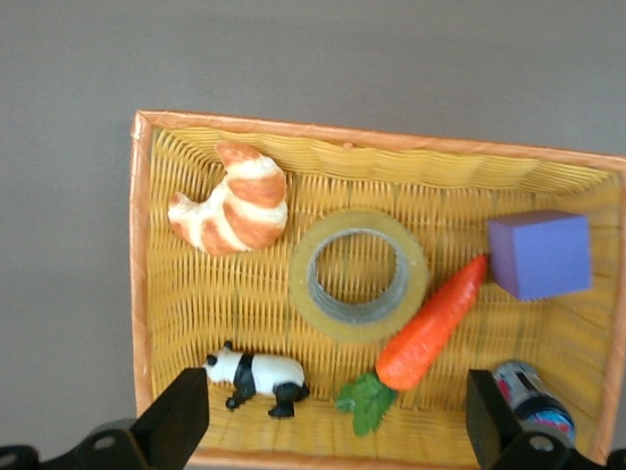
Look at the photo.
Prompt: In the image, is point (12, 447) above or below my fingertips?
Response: Point (12, 447) appears below the fingertips in the image.

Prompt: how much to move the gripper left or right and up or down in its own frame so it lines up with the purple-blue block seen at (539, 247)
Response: It's 14.7 centimetres right and 3.2 centimetres up in the gripper's frame.

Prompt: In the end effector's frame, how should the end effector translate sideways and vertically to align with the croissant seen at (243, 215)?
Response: To center the croissant seen at (243, 215) on the tool axis, the gripper moves 8.6 centimetres left and 5.6 centimetres up.

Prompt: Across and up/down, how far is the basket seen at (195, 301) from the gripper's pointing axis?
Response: To center the basket seen at (195, 301) on the tool axis, the gripper moves 14.4 centimetres left and 2.4 centimetres down.

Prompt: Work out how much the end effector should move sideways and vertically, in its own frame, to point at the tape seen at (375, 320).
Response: The in-plane displacement from the gripper axis to the tape seen at (375, 320) amounts to 1.9 centimetres right and 3.2 centimetres down.

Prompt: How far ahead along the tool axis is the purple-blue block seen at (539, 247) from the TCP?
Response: 18.4 centimetres along the approach axis.

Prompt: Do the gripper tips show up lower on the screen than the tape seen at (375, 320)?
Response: Yes.

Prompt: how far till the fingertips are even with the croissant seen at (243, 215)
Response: I'd say 18.9 centimetres.

